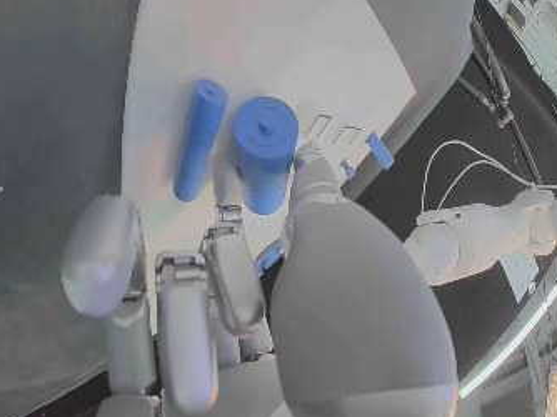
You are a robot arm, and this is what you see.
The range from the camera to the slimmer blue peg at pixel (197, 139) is 8.5 cm.
